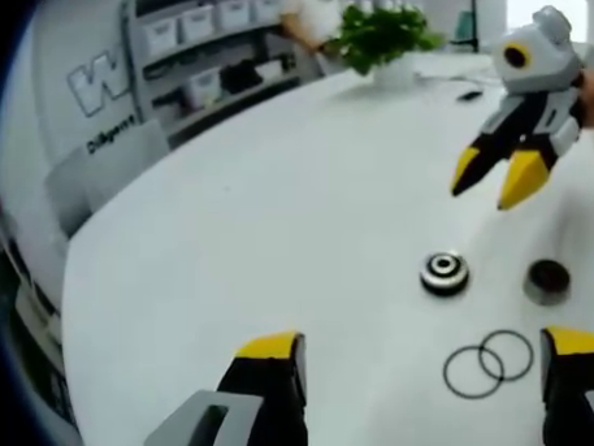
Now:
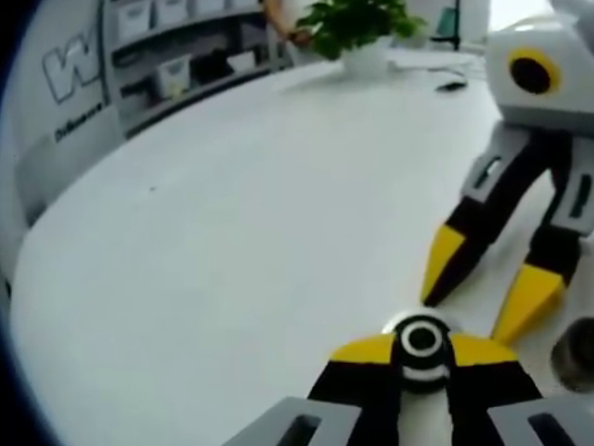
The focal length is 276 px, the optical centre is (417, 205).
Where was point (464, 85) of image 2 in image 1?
[480, 93]
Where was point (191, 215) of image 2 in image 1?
[273, 207]
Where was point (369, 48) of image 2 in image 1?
[396, 63]
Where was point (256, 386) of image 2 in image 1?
[344, 303]
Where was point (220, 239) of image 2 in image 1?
[303, 222]
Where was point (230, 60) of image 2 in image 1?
[258, 69]
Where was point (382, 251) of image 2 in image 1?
[420, 223]
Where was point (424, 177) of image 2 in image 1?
[447, 175]
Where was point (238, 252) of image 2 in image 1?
[320, 229]
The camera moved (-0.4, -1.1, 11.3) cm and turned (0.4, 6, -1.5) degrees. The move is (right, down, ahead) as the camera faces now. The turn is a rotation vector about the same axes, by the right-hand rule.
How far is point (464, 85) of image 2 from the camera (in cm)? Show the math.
Same point in image 1: (480, 93)
Lens distortion: too large to triangulate
Depth by eye ≈ 66.2 cm
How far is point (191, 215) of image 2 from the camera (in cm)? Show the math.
Same point in image 1: (273, 207)
Lens distortion: too large to triangulate
Depth by eye ≈ 21.7 cm
